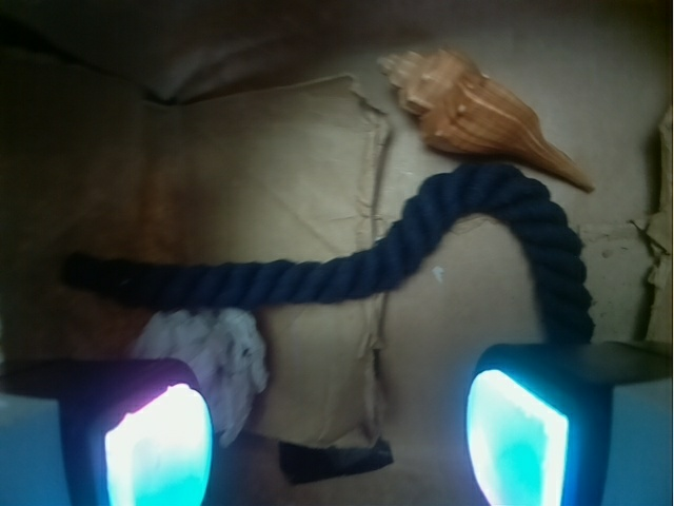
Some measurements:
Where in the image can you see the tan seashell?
(474, 110)
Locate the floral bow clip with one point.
no floral bow clip in this image
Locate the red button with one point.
no red button in view
